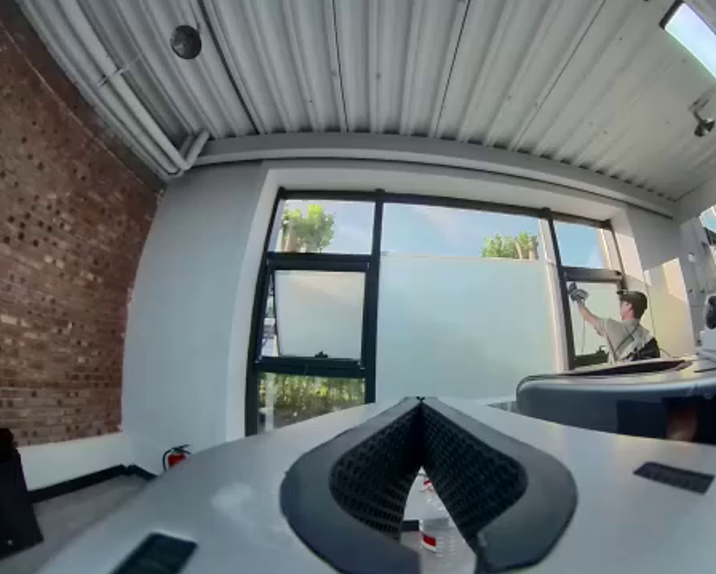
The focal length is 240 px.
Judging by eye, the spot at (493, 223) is 2.01 m from the camera.
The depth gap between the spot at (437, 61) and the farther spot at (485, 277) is 0.76 m.
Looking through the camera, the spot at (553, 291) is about 1.76 m away.
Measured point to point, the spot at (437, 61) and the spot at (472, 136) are 0.72 m apart.
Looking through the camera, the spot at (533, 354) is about 1.68 m away.
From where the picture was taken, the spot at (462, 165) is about 1.76 m away.
